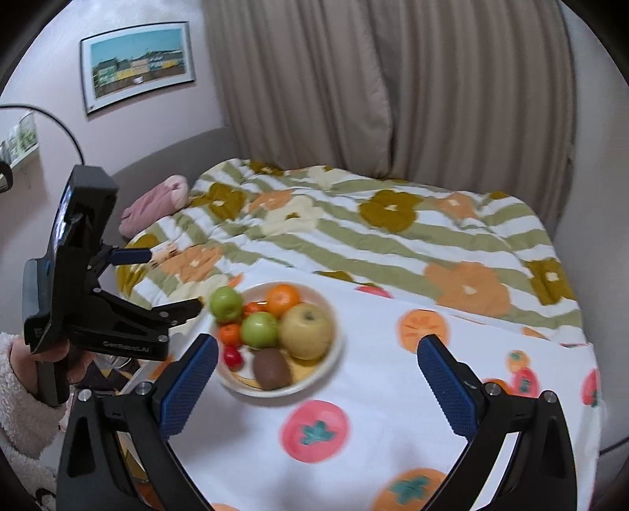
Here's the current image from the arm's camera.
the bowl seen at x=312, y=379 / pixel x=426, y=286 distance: 48 centimetres
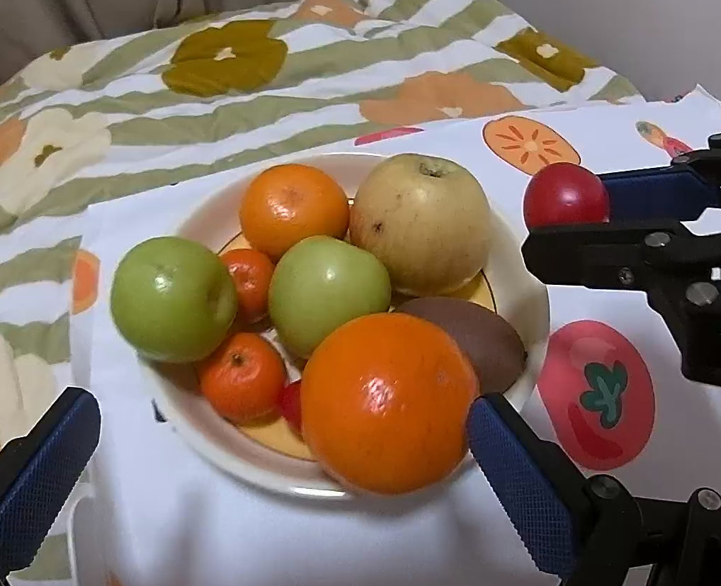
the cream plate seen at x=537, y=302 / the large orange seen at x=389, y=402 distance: 11 centimetres
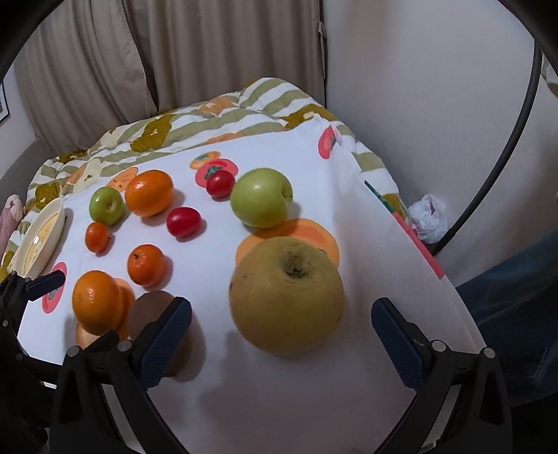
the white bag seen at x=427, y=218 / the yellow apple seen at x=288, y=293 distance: 62 centimetres
